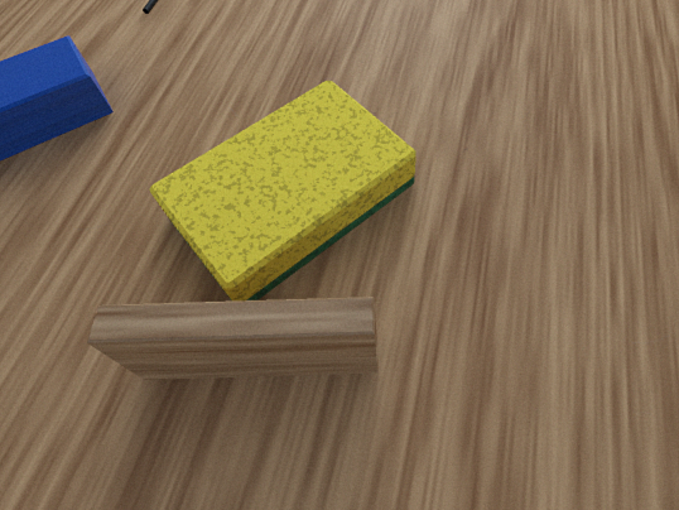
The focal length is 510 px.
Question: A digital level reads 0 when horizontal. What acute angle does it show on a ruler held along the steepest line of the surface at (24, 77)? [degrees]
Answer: 0

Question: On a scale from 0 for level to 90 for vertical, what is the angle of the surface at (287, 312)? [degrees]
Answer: 0

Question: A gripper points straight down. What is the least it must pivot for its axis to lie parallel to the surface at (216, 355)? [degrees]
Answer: 0

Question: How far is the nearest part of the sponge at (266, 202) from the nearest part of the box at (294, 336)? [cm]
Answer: 1.6

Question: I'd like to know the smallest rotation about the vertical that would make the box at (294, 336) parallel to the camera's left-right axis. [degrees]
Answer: 1

